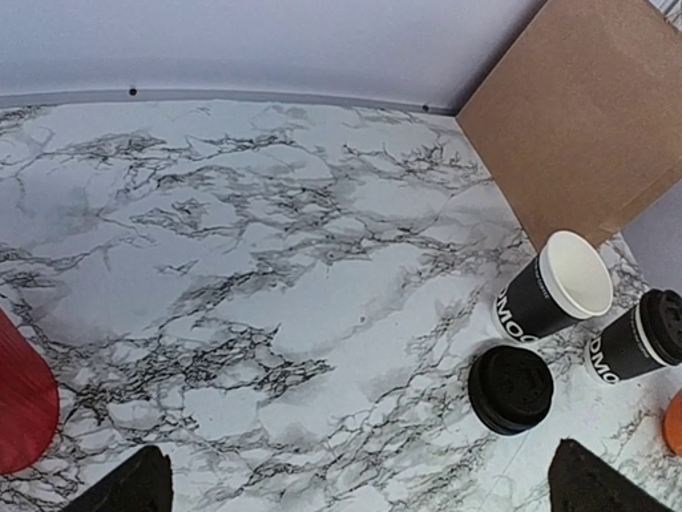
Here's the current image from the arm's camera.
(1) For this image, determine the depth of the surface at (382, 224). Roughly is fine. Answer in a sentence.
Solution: The distance between the lens and the surface at (382, 224) is 47cm.
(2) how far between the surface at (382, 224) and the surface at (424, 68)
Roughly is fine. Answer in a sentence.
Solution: A straight line from the surface at (382, 224) to the surface at (424, 68) would be 26cm long.
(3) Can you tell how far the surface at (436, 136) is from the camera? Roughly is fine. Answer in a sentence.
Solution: The camera is separated from the surface at (436, 136) by 59cm.
